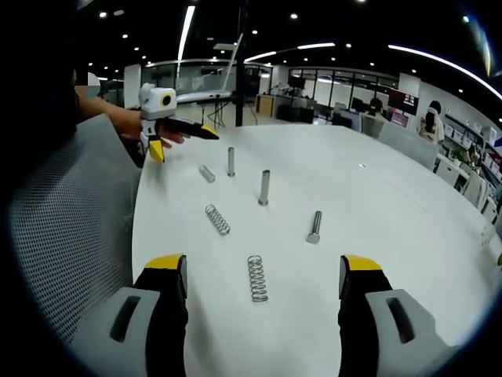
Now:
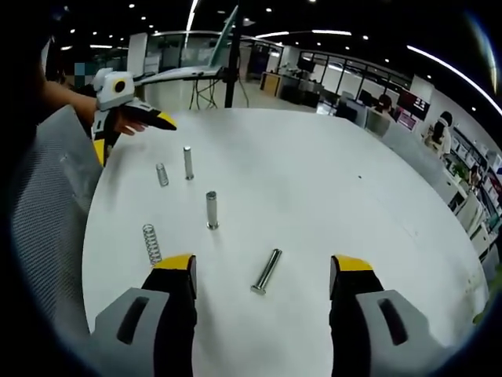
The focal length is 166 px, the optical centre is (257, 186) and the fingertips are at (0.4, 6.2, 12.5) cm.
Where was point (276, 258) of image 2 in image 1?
[319, 216]
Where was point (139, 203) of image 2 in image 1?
[192, 195]
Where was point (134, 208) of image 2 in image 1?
[189, 199]
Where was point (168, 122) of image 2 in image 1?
[211, 132]
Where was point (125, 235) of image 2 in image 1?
[185, 219]
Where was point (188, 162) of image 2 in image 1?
[231, 161]
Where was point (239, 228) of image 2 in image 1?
[283, 203]
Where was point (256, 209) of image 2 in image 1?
[292, 191]
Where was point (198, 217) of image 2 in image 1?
[247, 199]
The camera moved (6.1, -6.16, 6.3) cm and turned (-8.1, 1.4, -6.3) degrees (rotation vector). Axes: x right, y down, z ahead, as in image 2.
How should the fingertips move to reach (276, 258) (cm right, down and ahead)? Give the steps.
Match in image 1: (319, 216)
Lens distortion: small
Without the rotation = (319, 216) rotated by (8.1, -1.4, 6.3) degrees = (311, 198)
Shift in y = 198 - 258 = -60 px
Pixels from centre = 198 - 186 = 12 px
Depth = (focal length × move down - pixels from centre × move ahead) / shift = (166 × (-6.16) - 12 × 6.3) / (-60) = (-1022.56 - 75.6) / (-60) = -1098.16 / (-60) = 18.3 cm
Right of the camera ≈ 2.3 cm
Down from the camera ≈ 8.6 cm
From the fingertips = (right, down, depth) - fingertips = (2.3, 8.6, 18.3) - (0.4, 6.2, 12.5) = (1.9, 2.4, 5.8) cm
Would closing now pinch that exact spot? no
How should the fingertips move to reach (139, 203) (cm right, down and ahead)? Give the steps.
Match in image 1: (192, 195)
Lens distortion: too large to triangulate
Estimated depth ≈ 20.9 cm
Right of the camera ≈ -18.2 cm
Down from the camera ≈ 2.7 cm
From the fingertips = (right, down, depth) - fingertips = (-18.2, 2.7, 20.9) - (0.4, 6.2, 12.5) = (-18.6, -3.5, 8.4) cm
Would closing now pinch that exact spot? no
